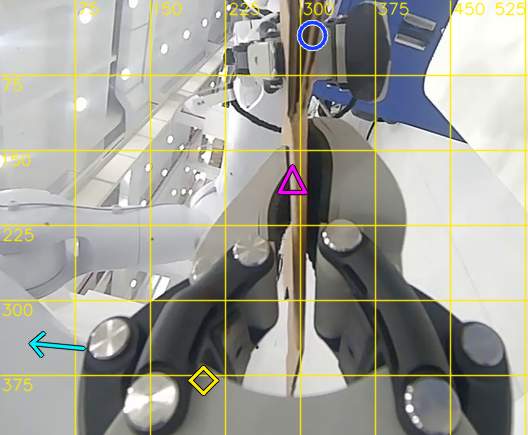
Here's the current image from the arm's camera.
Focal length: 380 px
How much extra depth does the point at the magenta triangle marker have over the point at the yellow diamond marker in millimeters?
About 39 millimeters.
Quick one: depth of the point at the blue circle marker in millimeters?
It's about 86 millimeters away.
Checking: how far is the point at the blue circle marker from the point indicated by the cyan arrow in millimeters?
The distance is about 375 millimeters.
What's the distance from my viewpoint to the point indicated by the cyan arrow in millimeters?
Estimated at 354 millimeters.
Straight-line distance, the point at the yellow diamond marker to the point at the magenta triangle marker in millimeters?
Approximately 58 millimeters.
